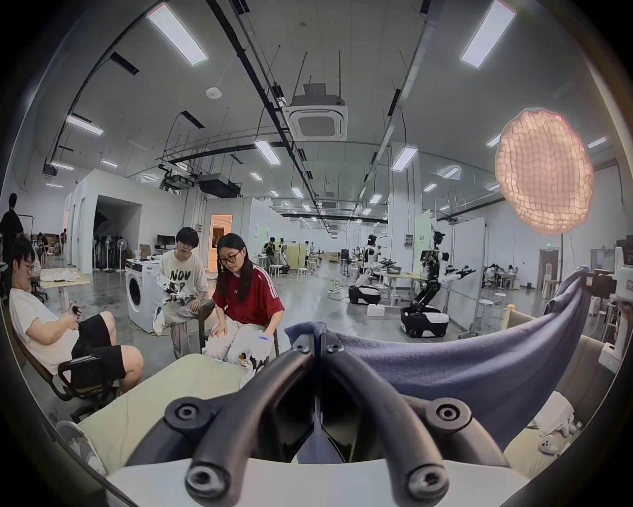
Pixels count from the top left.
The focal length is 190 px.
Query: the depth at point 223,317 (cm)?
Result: approximately 118.5 cm
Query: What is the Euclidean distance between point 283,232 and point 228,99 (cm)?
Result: approximately 544.6 cm
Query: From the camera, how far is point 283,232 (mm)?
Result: approximately 7767 mm
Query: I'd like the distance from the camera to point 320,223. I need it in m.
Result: approximately 7.731 m
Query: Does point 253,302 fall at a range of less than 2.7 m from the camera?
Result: yes
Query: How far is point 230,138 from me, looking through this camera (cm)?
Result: approximately 489.5 cm
